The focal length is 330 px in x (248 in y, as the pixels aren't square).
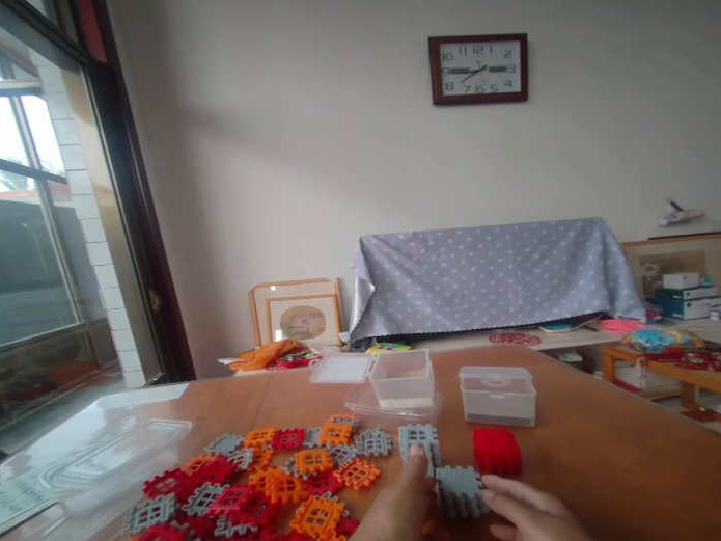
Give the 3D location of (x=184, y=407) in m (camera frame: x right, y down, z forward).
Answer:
(-0.419, 0.433, 0.761)

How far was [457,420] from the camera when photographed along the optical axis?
74.8cm

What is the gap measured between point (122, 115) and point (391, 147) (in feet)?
4.17

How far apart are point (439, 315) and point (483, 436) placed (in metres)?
1.25

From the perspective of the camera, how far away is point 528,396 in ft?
1.79

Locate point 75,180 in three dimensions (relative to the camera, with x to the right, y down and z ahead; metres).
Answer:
(-1.260, -0.521, 1.491)

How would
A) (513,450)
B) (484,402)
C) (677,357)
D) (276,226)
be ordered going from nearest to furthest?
(513,450)
(484,402)
(677,357)
(276,226)

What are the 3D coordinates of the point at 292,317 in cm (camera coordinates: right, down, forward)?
(-38.1, 35.6, 183.6)

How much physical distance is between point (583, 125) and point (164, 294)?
8.331 feet

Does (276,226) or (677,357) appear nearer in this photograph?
(677,357)

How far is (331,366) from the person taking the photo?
621 millimetres

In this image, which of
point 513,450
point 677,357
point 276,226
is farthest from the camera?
point 276,226

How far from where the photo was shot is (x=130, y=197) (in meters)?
1.46

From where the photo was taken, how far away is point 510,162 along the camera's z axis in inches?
78.73

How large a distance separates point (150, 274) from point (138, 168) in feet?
2.10

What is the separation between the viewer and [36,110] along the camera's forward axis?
281.6 centimetres

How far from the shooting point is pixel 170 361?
1.63 meters

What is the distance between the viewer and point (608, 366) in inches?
62.22

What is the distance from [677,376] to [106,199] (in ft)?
8.46

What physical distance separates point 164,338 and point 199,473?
1.31 meters

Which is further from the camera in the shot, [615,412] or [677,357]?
[677,357]

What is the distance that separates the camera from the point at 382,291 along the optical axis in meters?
1.63

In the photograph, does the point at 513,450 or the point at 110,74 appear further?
the point at 110,74
